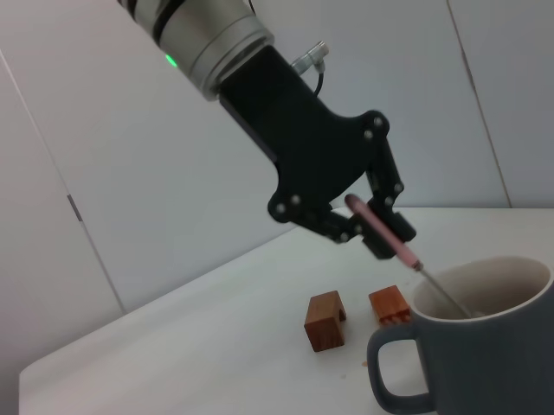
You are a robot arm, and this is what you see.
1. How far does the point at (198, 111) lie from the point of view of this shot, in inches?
about 35.4in
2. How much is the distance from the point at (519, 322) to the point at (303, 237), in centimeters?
about 64.9cm
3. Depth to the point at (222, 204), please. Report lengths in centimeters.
about 92.4cm
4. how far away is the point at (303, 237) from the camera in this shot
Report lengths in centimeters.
about 89.6cm
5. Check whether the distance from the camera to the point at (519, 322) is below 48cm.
yes
